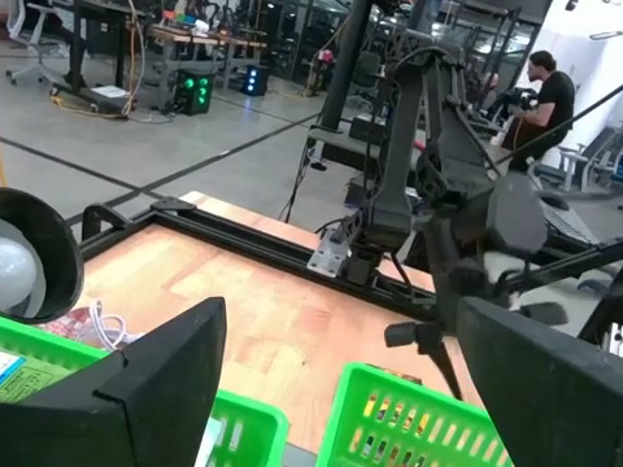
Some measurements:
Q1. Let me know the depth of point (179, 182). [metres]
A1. 3.0 meters.

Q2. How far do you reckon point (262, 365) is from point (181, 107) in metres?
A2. 4.7 meters.

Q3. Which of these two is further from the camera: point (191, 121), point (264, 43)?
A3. Point (264, 43).

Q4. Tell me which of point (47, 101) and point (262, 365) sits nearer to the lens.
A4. Point (262, 365).

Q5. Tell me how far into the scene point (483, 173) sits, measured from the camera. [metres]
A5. 0.5 meters.

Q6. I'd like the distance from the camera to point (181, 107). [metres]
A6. 4.7 meters.

